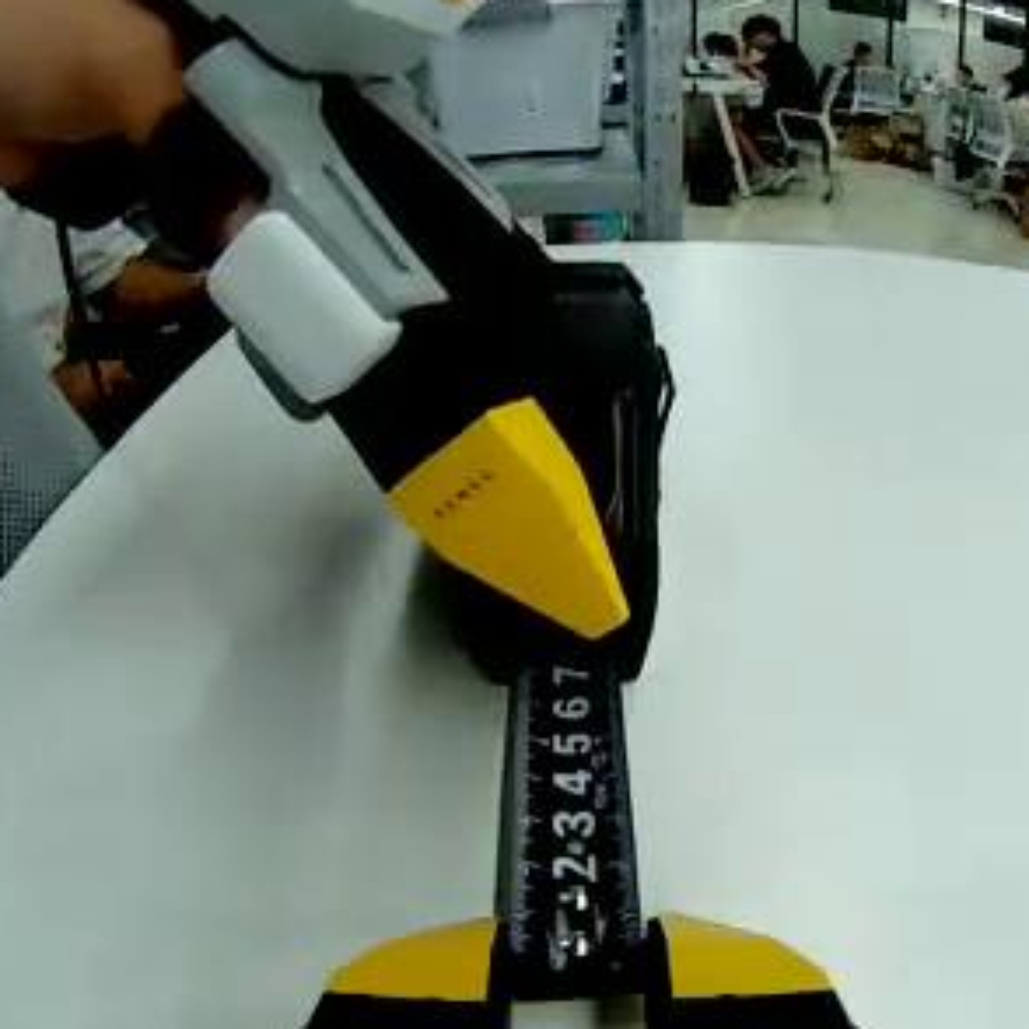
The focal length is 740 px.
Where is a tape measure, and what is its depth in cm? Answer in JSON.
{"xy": [568, 911], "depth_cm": 11.3}
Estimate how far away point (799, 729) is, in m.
0.162
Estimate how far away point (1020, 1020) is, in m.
0.103
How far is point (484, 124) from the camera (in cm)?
95.8
